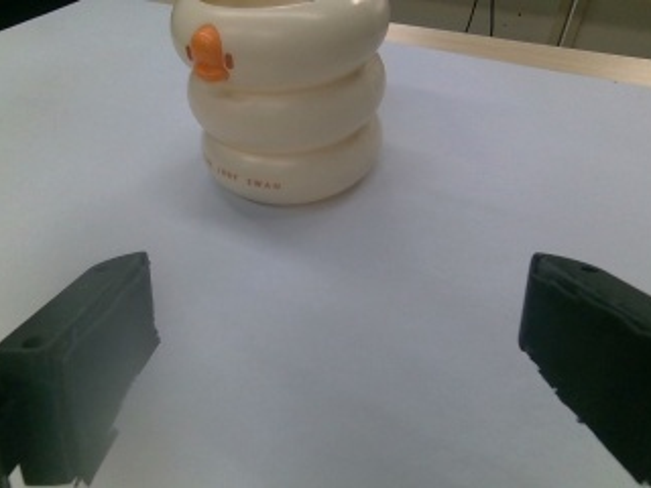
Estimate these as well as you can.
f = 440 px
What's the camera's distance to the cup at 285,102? 19.2 centimeters.
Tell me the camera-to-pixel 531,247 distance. 21.2 centimeters.
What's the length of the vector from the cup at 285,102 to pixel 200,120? 5.0 centimeters.
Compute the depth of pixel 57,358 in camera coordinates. 5.9 centimeters.
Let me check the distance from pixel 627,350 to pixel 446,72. 31.2 centimeters.
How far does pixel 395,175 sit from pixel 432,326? 10.1 centimeters.
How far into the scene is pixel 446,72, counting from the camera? 34.3 centimeters.
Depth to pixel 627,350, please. 7.2 centimeters.
